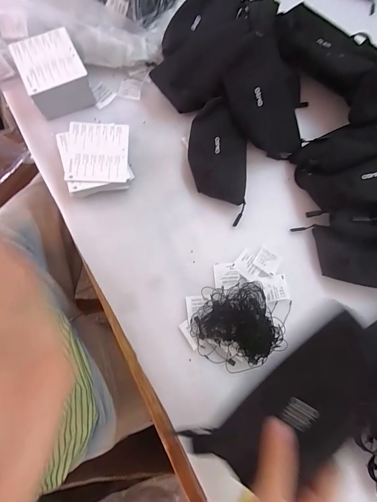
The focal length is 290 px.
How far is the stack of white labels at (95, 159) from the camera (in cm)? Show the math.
Edges: (56, 143), (129, 143)
Actual size ≈ 11.3 cm
Size in pixels = 129 − 56 = 73 px
Depth = focal length × actual size / size in pixels = 290 × 11.3 / 73 = 44.9 cm
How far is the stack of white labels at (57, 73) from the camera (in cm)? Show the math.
Edges: (36, 35), (69, 114)
Actual size ≈ 13.8 cm
Size in pixels = √((69 − 36)² + (114 − 35)²) = 86 px
Depth = focal length × actual size / size in pixels = 290 × 13.8 / 86 = 46.5 cm
